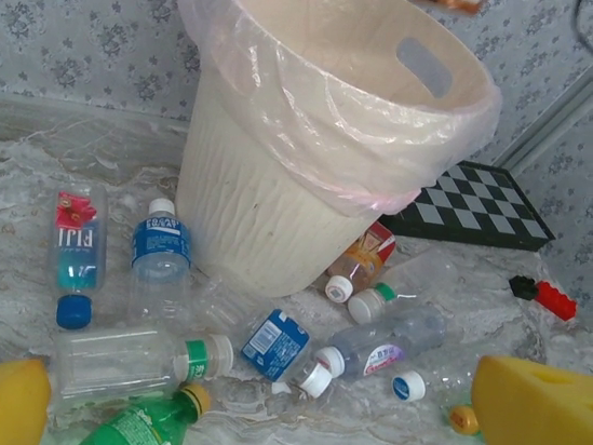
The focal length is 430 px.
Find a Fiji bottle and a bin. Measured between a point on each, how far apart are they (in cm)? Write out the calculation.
Fiji bottle: at (78, 250), depth ≈ 41.2 cm
Bin: at (247, 179), depth ≈ 37.4 cm
Difference across the image ≈ 17.8 cm
Depth difference = 41.2 - 37.4 = 3.8 cm
Distance = sqrt(difference across the image^2 + depth difference^2) = sqrt(17.8^2 + 3.8^2) = 18.2 cm
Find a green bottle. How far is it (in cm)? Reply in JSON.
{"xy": [118, 439], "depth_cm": 31.8}
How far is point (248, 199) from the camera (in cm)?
39.0
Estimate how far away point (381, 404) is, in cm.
47.7
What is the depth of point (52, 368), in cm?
38.6
